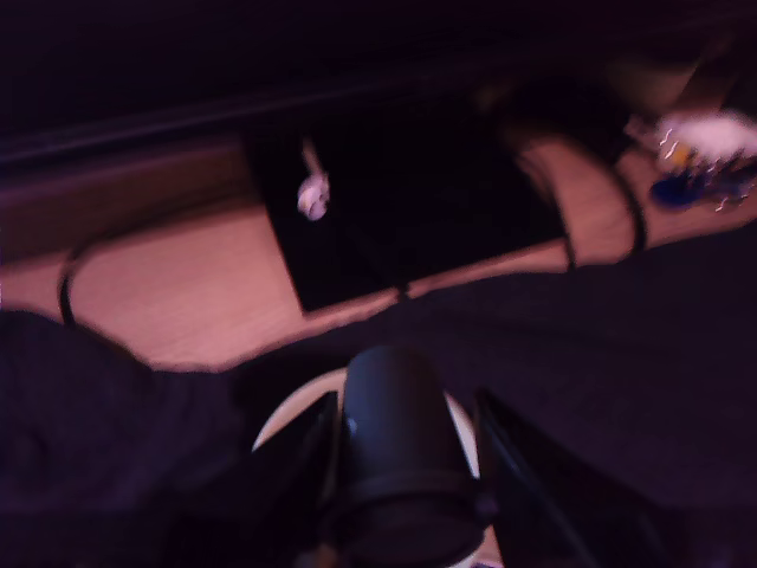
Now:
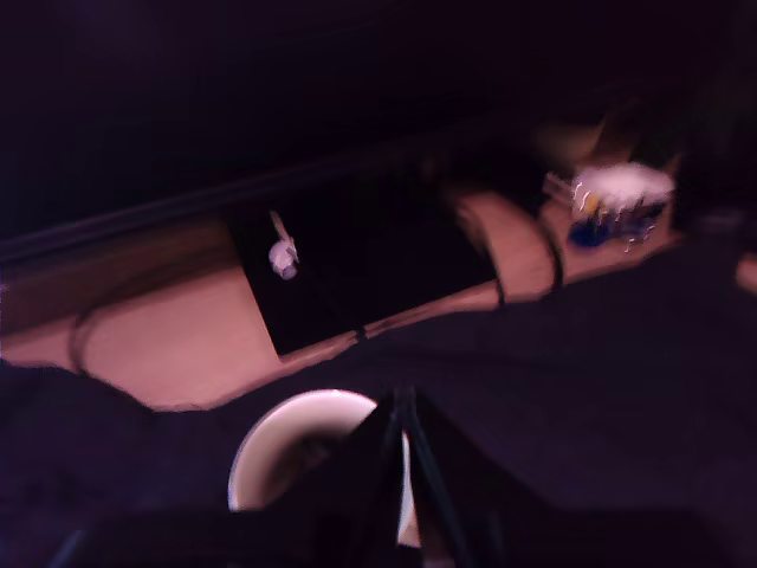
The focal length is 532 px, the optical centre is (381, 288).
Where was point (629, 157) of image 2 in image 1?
[722, 105]
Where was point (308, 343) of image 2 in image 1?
[338, 299]
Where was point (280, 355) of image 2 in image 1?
[306, 311]
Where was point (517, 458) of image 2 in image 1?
[591, 455]
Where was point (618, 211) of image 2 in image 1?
[712, 163]
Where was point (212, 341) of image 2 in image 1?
[225, 289]
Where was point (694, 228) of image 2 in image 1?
out of view
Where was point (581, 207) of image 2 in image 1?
[668, 157]
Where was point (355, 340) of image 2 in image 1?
[395, 299]
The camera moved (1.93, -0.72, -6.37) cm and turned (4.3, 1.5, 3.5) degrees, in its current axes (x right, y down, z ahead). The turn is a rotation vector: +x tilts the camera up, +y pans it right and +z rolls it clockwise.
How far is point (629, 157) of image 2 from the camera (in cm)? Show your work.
Match in image 1: (722, 105)
Lens distortion: small
Without the rotation = (722, 105) rotated by (-4.3, -1.5, -3.5) degrees = (685, 132)
Parallax in x = 685 - 629 = 56 px
Pixels from centre = 685 - 381 = 304 px
Depth = (focal length * move right - pixels from centre * move ahead) / parallax = (532 * 1.93 - 304 * (-6.37)) / 56 = (1026.76 - (-1936.48)) / 56 = 2963.24 / 56 = 52.9 cm
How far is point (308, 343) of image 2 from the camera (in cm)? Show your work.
Match in image 1: (338, 299)
Lens distortion: small
Without the rotation = (338, 299) rotated by (-4.3, -1.5, -3.5) degrees = (326, 342)
Parallax in x = 326 - 308 = 18 px
Pixels from centre = 326 - 381 = -55 px
Depth = (focal length * move right - pixels from centre * move ahead) / parallax = (532 * 1.93 - (-55) * (-6.37)) / 18 = (1026.76 - 350.35) / 18 = 676.41 / 18 = 37.6 cm
